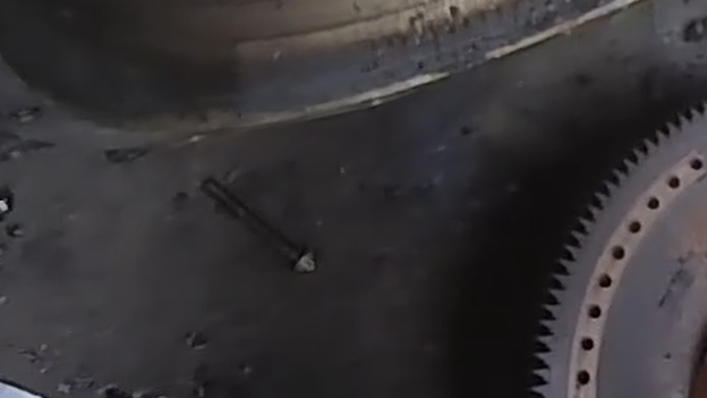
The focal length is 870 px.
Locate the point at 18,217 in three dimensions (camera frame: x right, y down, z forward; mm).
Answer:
(-243, 13, 621)

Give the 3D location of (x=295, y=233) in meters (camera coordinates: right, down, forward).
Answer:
(-0.043, 0.025, 0.641)

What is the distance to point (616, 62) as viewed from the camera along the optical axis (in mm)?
721

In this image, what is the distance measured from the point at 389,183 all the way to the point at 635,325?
20.7 cm

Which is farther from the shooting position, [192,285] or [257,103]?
[192,285]

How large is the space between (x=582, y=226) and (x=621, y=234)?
30 millimetres

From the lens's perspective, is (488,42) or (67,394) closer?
(488,42)

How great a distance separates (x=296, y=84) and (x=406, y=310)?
0.26m

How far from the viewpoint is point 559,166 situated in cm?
71.0

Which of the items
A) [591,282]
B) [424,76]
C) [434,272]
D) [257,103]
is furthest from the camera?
[434,272]

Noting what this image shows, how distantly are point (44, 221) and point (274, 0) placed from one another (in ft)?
0.86

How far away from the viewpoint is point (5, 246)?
0.62 meters

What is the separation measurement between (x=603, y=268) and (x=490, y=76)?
190mm

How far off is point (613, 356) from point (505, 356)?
0.11 m

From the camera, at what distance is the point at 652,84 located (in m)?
0.73

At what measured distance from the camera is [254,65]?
0.46 m

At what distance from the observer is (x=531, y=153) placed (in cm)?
70.5

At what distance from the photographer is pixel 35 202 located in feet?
2.04

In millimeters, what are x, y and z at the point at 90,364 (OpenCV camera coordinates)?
(-190, 120, 619)

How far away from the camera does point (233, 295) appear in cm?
63.3

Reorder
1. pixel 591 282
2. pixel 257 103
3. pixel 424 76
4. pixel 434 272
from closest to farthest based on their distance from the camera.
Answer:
pixel 257 103, pixel 424 76, pixel 591 282, pixel 434 272

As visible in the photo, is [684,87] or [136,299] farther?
[684,87]

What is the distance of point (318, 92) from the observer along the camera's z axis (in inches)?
18.99
